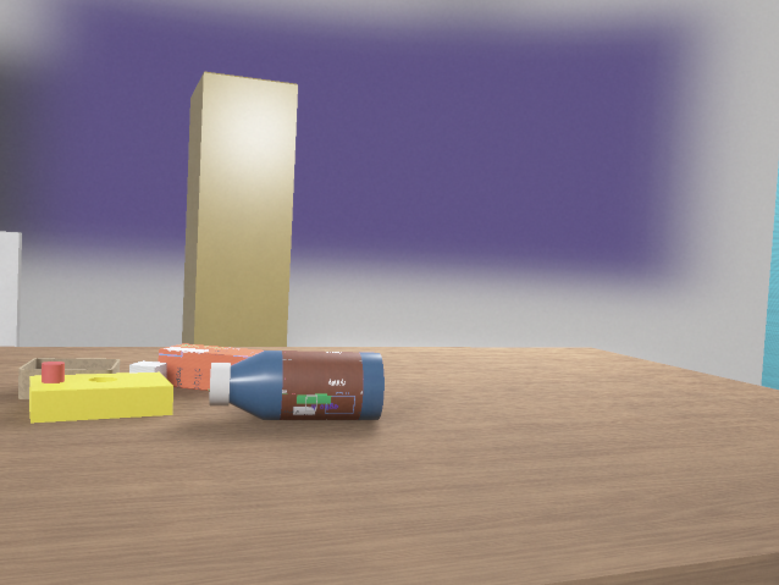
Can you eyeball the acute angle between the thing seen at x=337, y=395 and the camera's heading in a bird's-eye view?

78 degrees

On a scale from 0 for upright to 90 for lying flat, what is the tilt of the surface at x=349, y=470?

90 degrees

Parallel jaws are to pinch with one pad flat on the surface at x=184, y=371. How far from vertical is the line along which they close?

90 degrees

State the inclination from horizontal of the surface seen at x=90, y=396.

90 degrees

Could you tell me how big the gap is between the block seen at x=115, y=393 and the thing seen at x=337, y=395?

2.6 cm

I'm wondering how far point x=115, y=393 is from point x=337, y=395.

15.2 cm

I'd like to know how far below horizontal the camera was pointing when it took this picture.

3 degrees

